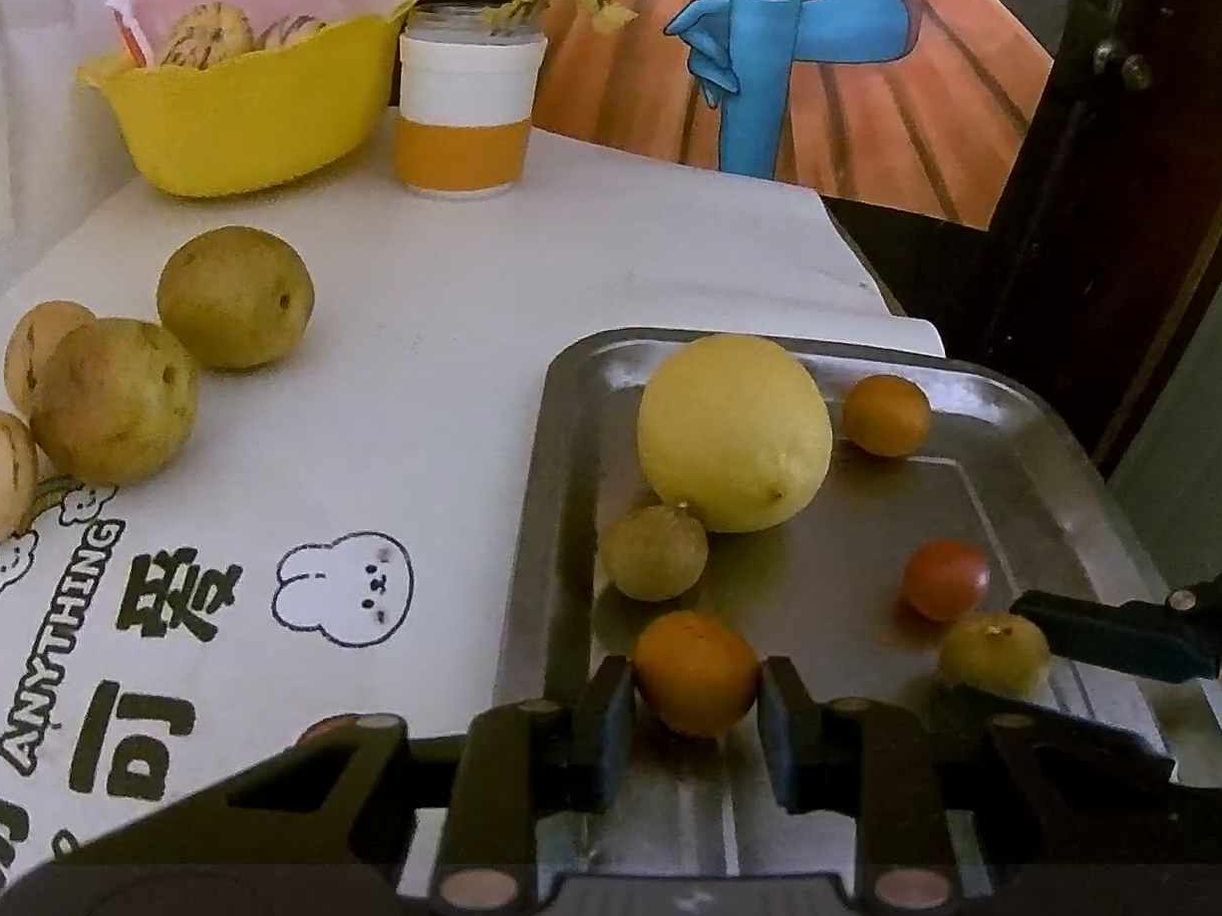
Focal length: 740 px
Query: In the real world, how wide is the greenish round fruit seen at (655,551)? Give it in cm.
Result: My estimate is 3 centimetres.
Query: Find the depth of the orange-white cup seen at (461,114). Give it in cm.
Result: Estimated at 34 centimetres.
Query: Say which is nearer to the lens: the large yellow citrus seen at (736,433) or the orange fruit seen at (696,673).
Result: Should be the orange fruit.
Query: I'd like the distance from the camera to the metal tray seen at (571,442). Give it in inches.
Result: Maybe 9 inches.
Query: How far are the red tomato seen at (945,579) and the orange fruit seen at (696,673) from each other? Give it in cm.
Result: It comes to 9 centimetres.
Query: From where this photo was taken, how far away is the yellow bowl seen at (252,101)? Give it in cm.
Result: It's 28 centimetres away.
